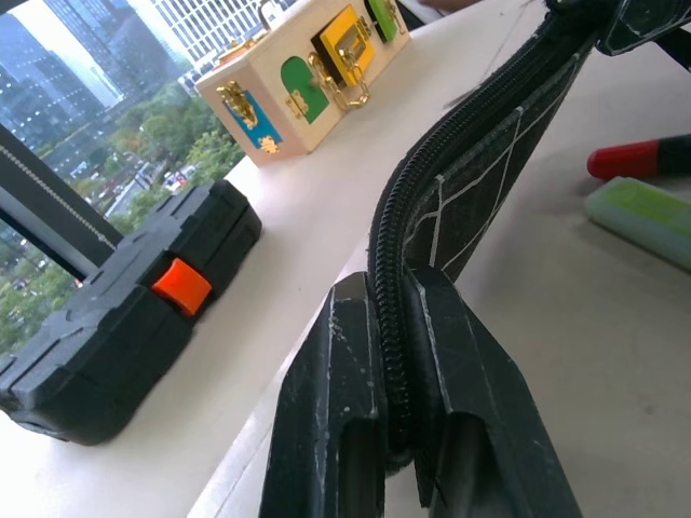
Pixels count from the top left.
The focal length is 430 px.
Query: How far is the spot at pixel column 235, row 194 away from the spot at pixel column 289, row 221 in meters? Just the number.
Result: 0.050
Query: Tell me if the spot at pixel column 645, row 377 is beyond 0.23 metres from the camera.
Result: No.
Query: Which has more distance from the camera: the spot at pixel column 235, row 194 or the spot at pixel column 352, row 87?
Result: spot at pixel column 352, row 87
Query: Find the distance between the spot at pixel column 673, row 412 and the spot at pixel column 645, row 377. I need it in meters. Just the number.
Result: 0.013
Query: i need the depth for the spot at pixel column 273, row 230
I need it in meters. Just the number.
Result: 0.377
